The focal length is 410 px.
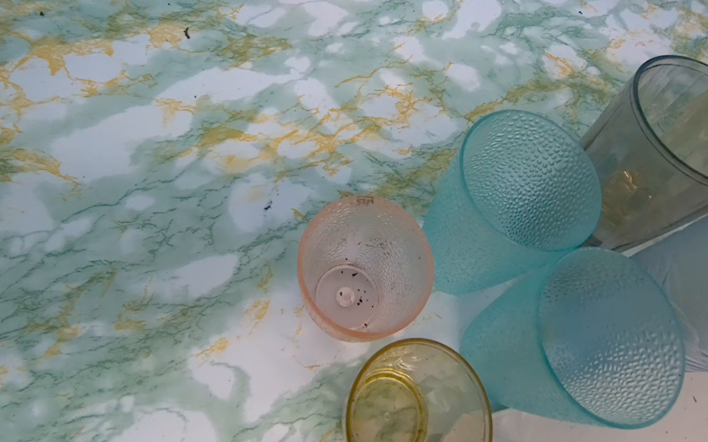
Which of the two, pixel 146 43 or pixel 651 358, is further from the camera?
pixel 146 43

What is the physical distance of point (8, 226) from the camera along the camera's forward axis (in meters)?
0.270

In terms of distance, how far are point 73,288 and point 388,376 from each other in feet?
0.681

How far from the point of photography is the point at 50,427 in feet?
0.767

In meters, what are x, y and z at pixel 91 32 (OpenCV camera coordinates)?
(-0.202, -0.135, 0.333)

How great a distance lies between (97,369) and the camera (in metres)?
0.248

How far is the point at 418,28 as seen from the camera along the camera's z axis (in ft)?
1.301

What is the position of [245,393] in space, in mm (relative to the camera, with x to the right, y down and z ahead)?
(-67, 102, 256)

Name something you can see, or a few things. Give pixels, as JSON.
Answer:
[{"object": "yellow short glass", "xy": [418, 423]}]

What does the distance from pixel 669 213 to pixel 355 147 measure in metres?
0.213

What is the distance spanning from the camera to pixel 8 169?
284 mm

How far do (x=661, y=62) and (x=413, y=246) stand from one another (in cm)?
16.8

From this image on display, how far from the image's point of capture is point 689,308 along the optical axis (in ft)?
0.663

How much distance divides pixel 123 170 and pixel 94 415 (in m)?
0.150

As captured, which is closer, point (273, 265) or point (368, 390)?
point (368, 390)

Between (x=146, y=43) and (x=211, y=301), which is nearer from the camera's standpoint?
(x=211, y=301)

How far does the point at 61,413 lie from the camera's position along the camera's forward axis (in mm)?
237

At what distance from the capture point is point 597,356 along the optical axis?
0.184m
